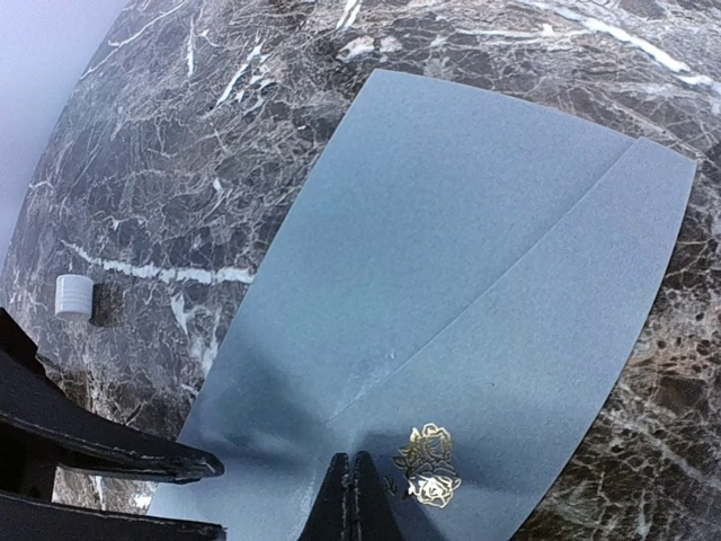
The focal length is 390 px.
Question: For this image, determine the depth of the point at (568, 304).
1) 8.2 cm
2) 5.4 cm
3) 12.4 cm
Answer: 1)

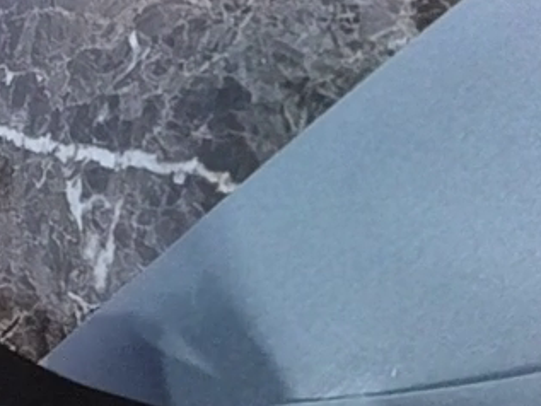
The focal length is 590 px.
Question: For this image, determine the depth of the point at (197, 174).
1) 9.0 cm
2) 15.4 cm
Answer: 2)

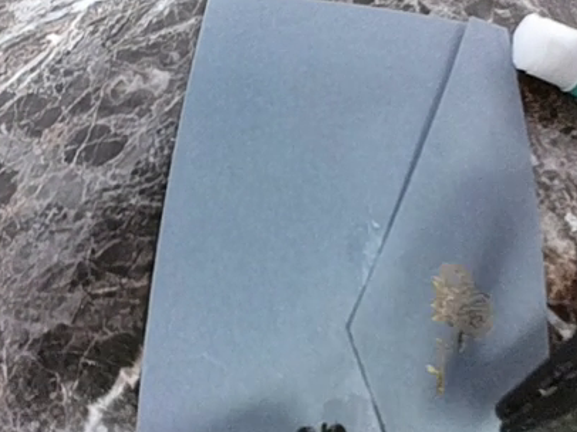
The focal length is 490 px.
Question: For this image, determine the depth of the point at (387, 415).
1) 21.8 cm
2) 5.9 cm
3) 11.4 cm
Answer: 3)

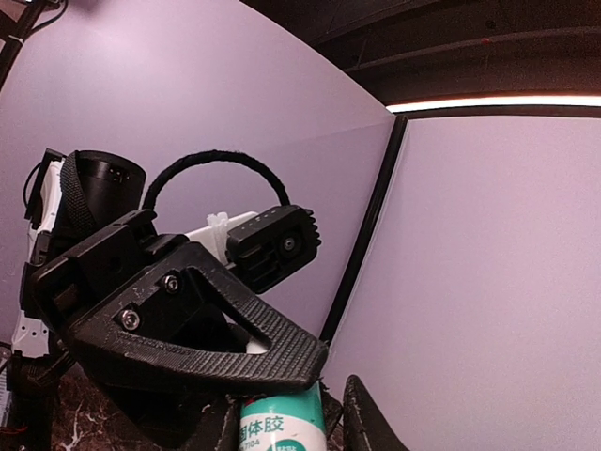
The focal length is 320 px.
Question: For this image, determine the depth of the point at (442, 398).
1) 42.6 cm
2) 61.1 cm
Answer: 2)

